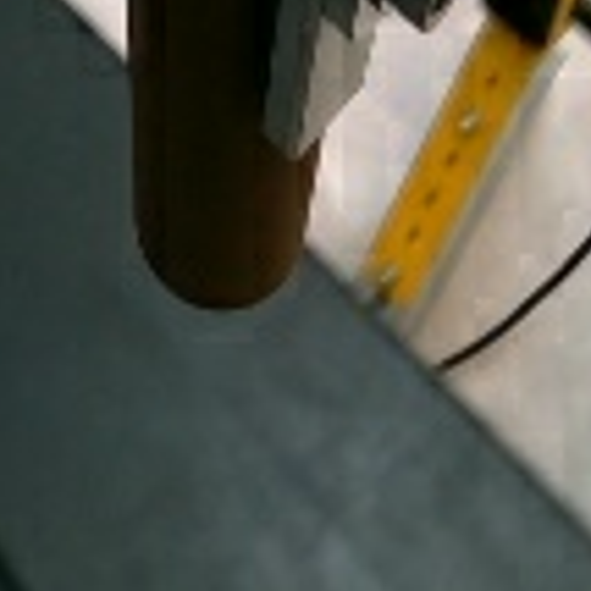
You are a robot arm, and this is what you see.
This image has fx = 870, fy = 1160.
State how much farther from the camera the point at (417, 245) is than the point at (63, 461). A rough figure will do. ~9 centimetres
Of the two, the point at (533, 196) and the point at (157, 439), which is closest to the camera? The point at (157, 439)
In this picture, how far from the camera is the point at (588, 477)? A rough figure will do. ~49 centimetres
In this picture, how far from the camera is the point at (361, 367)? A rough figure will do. ~46 centimetres
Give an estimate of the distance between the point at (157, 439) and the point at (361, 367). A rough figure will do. ~11 centimetres
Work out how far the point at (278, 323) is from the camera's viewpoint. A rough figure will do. ~47 centimetres
